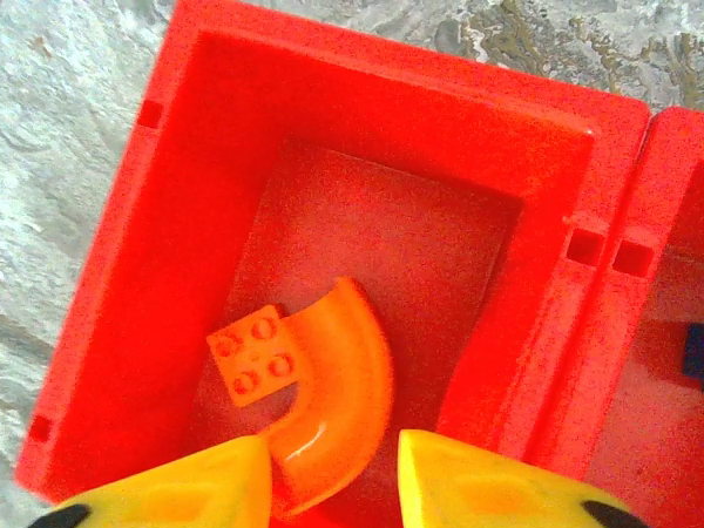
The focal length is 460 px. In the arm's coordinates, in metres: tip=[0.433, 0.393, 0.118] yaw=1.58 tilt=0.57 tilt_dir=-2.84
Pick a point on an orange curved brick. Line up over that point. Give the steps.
Orange curved brick: pixel (334, 376)
Going straight down, the gripper lands at: (370, 401)
Error right in the picture ≈ -0.012 m
Error up in the picture ≈ 0.008 m
Picture right, in the arm's axes = (cos(yaw), sin(yaw)) = (cos(1.58), sin(1.58)) = (-0.009, 1.000)
Picture up, in the arm's axes = (-sin(yaw), cos(yaw)) = (-1.000, -0.009)
Move = error right × picture right + error up × picture up = -0.012 × (-0.009, 1.000) + 0.008 × (-1.000, -0.009) = (-0.008, -0.012) m
Target = tip + move = (0.433, 0.393) + (-0.008, -0.012) = (0.425, 0.381) m
Length of the move = √((-0.008)² + (-0.012)²) = 0.014 m
Already lined up (within 0.02 m)? 0.014 < 0.02, so yes
